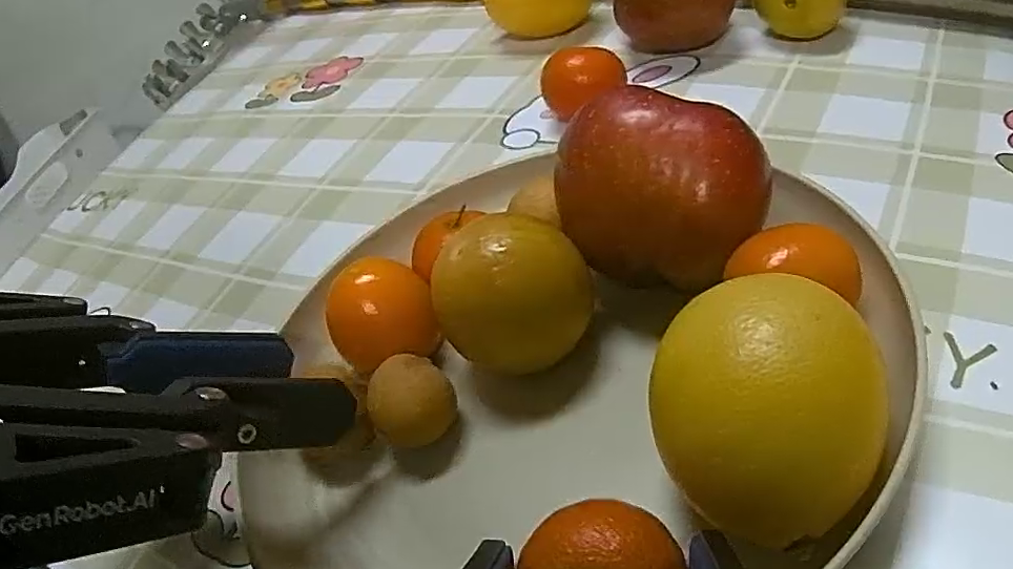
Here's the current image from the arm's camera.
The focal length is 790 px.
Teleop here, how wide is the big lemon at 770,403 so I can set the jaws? ~0.052 meters
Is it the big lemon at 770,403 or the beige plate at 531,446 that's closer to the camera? The big lemon
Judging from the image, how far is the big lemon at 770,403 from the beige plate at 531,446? ~0.085 meters
